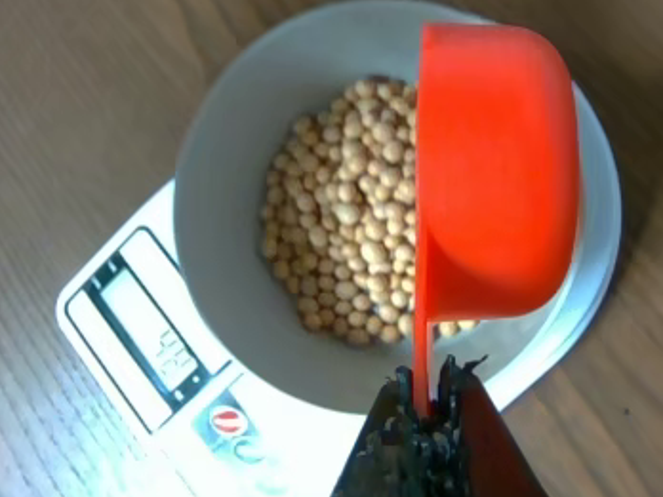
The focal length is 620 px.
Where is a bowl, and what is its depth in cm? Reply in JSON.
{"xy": [349, 40], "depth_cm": 19.3}
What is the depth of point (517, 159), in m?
0.11
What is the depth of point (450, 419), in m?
0.08
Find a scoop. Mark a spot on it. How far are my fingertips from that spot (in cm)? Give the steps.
Where the fingertips would meet: at (412, 433), depth ~ 9.5 cm
Scoop: at (498, 159), depth ~ 10.6 cm
Forward = object depth - fingertip depth = 10.6 - 9.5 = 1.1 cm
Right of the fingertips ~ 1.5 cm
Down from the fingertips ~ -4.3 cm
Straight-line distance = sqrt(forward**2 + right**2 + down**2) = sqrt(1.1**2 + 1.5**2 + (-4.3)**2) = 4.7 cm
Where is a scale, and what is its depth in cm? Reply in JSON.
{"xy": [204, 412], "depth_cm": 24.2}
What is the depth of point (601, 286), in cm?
21.1
